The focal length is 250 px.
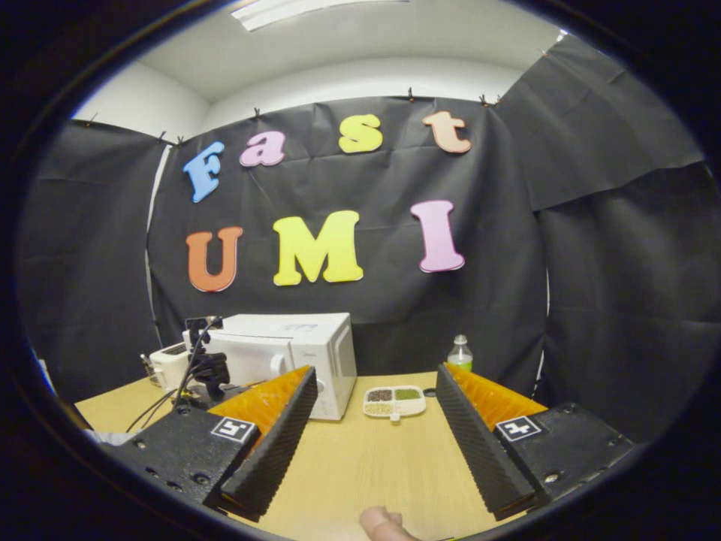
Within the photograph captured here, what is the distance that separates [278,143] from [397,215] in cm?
68.5

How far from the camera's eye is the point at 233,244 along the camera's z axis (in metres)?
0.897

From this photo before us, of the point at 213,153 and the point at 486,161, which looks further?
the point at 213,153

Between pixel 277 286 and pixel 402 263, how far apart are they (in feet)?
1.585

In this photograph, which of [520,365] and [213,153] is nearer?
[520,365]

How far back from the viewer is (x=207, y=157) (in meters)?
0.938

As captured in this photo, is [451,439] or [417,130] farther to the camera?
[417,130]

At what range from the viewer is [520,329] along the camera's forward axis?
768mm

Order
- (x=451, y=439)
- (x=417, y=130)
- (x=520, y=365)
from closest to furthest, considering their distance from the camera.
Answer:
(x=451, y=439), (x=520, y=365), (x=417, y=130)

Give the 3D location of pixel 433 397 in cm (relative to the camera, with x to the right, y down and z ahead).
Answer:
(19.7, 39.3, 54.9)

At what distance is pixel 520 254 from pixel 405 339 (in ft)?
1.907

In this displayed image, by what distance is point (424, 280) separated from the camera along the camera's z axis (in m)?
0.830

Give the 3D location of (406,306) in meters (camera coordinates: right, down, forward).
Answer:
(0.164, 0.147, 0.834)

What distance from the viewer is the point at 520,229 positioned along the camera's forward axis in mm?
781

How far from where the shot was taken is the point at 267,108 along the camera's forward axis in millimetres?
973

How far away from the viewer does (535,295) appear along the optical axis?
2.487 ft

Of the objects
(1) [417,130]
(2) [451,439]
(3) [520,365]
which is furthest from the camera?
(1) [417,130]

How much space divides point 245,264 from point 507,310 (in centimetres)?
104.8

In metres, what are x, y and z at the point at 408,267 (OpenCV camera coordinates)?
(0.170, -0.014, 0.846)

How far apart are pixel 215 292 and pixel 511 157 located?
144.1cm

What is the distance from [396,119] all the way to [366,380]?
3.990 ft

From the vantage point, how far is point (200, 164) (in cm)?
93.0

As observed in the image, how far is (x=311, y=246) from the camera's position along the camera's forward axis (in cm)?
90.2
